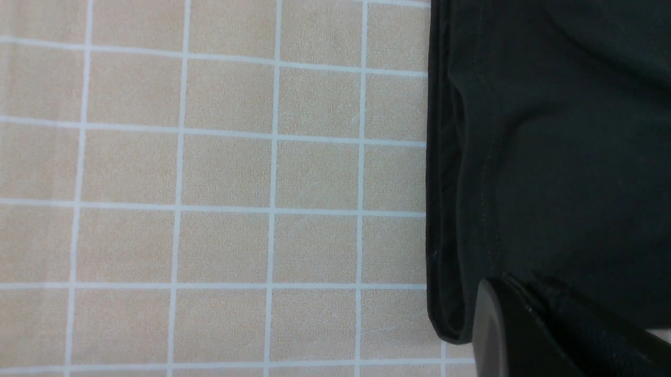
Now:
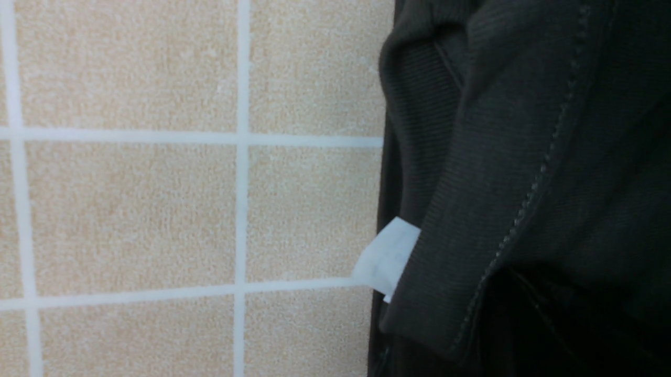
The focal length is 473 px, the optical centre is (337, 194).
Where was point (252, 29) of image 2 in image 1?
[366, 96]
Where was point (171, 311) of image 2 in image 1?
[329, 221]
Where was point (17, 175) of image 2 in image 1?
[272, 154]
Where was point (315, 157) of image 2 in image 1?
[393, 150]
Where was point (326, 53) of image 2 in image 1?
[397, 104]
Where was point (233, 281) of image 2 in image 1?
[356, 208]
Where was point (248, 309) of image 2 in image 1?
[363, 224]
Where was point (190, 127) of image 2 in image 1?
[340, 136]
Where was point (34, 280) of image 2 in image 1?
[274, 200]
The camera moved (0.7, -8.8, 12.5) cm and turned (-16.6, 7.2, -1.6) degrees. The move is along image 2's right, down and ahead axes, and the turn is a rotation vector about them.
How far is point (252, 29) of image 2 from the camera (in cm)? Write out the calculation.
Match in image 1: (366, 96)
Lens distortion: small
Corrected for the turn = (366, 96) rotated by (16.6, -7.2, 1.6) degrees = (311, -61)
Disparity in y = -61 - 29 = -90 px
Pixels from centre = -61 - 194 = -255 px
Depth = (focal length * move down - pixels from centre * move ahead) / disparity = (473 * (-8.8) - (-255) * 12.5) / (-90) = (-4162.4 - (-3187.5)) / (-90) = -974.9 / (-90) = 10.8 cm
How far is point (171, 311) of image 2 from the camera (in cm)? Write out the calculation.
Match in image 1: (329, 221)
Lens distortion: small
Corrected for the turn = (329, 221) rotated by (16.6, -7.2, 1.6) degrees = (269, 80)
Disparity in y = 80 - 311 = -231 px
Pixels from centre = 80 - 194 = -114 px
Depth = (focal length * move down - pixels from centre * move ahead) / disparity = (473 * (-8.8) - (-114) * 12.5) / (-231) = (-4162.4 - (-1425)) / (-231) = -2737.4 / (-231) = 11.9 cm
